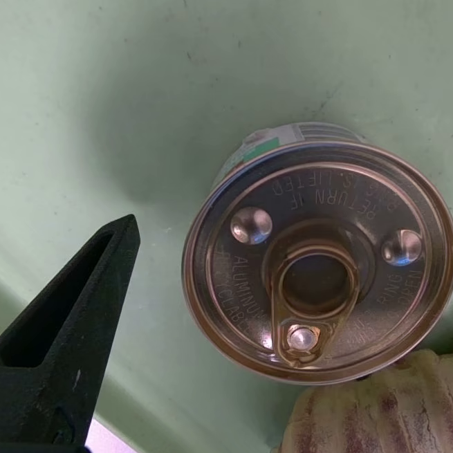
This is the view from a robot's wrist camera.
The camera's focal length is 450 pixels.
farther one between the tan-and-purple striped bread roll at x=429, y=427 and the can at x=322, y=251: The tan-and-purple striped bread roll
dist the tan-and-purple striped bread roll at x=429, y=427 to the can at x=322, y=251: 7.4 cm
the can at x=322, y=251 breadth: 6.5 cm
